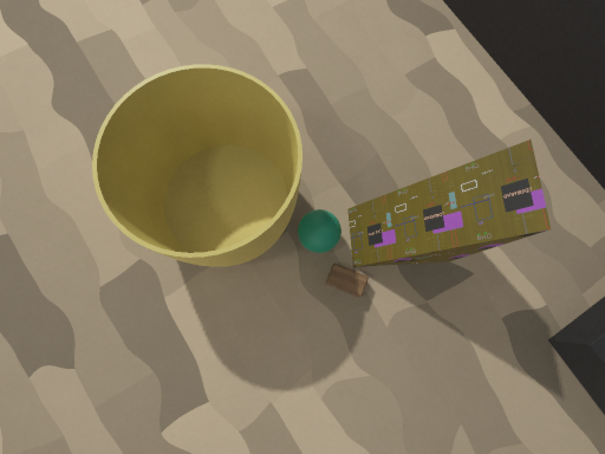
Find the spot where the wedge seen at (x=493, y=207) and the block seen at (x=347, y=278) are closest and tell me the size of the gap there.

Approximately 0.6 cm.

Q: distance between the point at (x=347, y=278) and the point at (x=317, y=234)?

Approximately 5.4 cm.

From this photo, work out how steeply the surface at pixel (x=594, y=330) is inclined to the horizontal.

Approximately 90 degrees.

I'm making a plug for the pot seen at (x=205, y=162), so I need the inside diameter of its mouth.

Approximately 14.4 cm.

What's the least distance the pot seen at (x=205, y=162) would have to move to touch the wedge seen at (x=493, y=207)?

Approximately 6.1 cm.

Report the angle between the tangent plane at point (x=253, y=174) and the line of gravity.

Approximately 90 degrees.

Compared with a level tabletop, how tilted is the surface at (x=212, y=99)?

Approximately 88 degrees.

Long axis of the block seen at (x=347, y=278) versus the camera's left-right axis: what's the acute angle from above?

Approximately 22 degrees.

